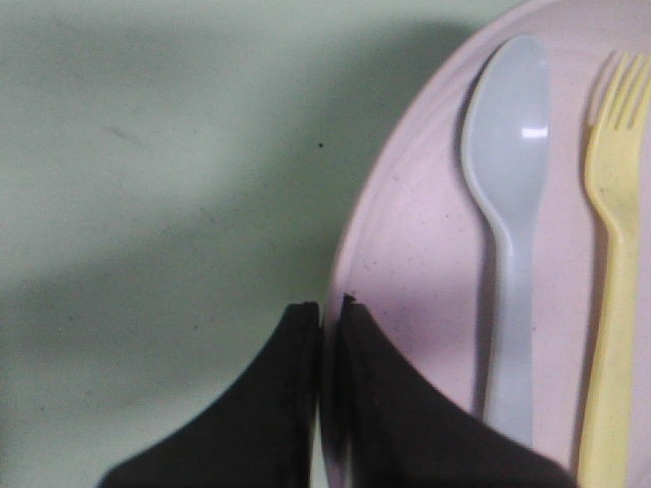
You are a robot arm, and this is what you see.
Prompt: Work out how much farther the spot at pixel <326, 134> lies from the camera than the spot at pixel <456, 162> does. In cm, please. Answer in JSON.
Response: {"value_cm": 3.7}

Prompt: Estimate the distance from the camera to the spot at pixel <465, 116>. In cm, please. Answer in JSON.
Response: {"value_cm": 15.9}

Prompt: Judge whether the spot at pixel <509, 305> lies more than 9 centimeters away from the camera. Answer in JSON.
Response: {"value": true}

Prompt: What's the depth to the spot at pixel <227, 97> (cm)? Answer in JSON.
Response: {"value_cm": 18.5}

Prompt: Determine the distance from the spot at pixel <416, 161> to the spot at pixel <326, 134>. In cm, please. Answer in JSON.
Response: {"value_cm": 5.7}

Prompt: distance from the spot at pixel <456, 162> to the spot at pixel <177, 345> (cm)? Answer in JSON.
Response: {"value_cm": 11.1}

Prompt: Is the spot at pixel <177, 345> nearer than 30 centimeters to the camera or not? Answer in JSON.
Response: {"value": true}

